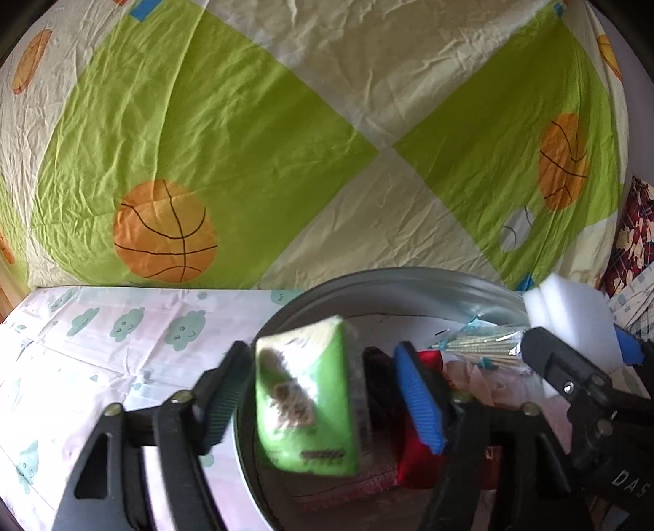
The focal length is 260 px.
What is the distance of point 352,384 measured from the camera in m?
0.09

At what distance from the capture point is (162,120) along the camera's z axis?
18.6 centimetres

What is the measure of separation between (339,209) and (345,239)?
0.129 ft

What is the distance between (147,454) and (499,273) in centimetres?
46.4

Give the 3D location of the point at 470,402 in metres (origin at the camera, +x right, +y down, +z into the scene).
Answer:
(0.049, 0.045, 0.068)

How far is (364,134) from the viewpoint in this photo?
224mm

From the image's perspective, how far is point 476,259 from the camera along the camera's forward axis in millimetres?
315

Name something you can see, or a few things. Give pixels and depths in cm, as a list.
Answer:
- metal basin (414, 278): 24.7 cm
- green tissue pack (306, 396): 9.3 cm
- cloud-print cloth (119, 350): 20.5 cm
- basketball-print sheet (287, 140): 21.9 cm

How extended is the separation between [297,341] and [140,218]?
0.25 metres

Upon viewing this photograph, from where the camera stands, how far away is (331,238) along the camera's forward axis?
0.30m

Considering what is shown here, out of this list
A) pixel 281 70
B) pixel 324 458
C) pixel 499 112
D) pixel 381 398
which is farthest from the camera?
pixel 499 112

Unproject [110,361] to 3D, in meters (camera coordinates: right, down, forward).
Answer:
(-0.233, 0.099, 0.189)

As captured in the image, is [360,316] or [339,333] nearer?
[339,333]

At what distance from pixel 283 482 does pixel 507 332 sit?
193 mm

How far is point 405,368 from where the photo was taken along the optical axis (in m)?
0.10

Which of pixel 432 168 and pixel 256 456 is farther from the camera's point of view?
pixel 432 168

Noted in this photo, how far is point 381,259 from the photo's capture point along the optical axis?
0.32 metres

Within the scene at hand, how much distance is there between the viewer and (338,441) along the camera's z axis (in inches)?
3.17
